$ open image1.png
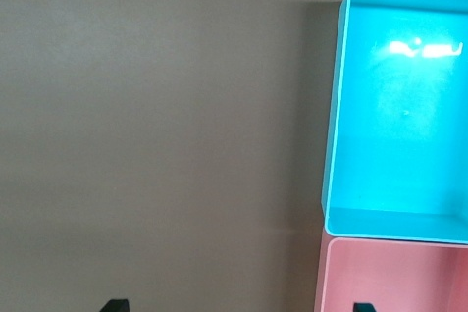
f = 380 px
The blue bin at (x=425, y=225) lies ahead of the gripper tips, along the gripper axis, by 15 inches.
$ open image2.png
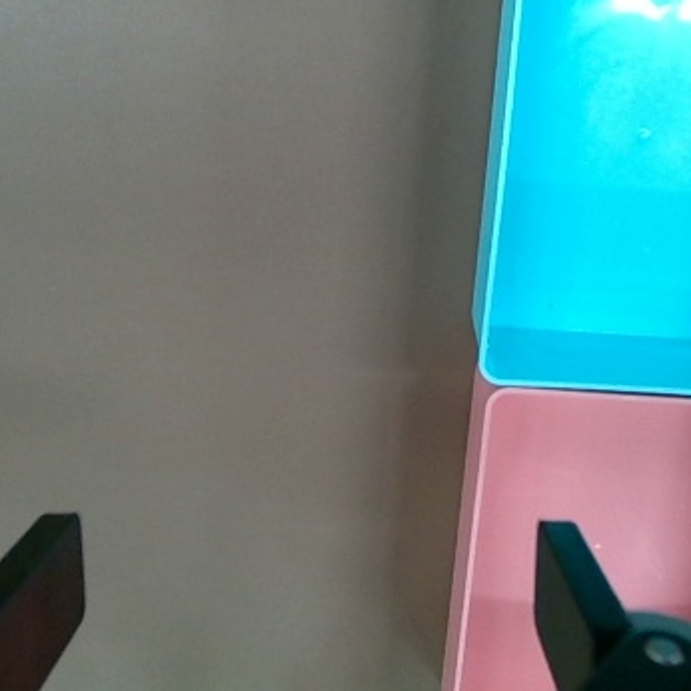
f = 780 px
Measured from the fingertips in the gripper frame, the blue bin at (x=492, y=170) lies 4 inches to the right, 3 inches up and 14 inches forward.
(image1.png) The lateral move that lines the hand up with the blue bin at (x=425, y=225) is 9 inches to the right.
